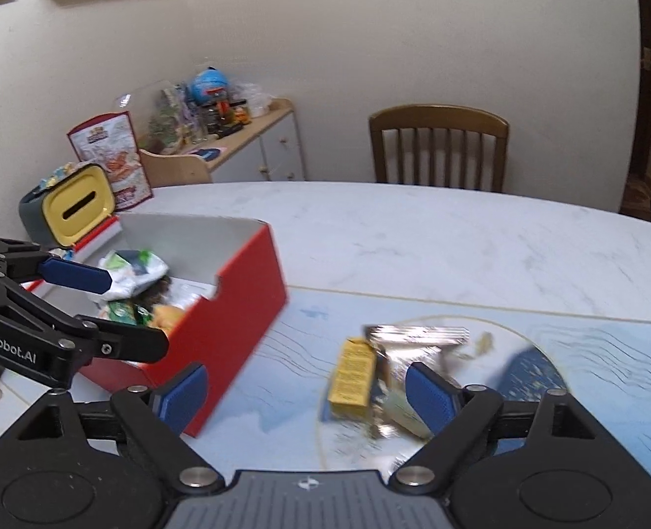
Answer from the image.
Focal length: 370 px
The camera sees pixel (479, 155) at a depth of 105.2 centimeters.
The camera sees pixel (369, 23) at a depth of 99.6 centimeters.
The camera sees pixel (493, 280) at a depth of 42.0 centimeters.
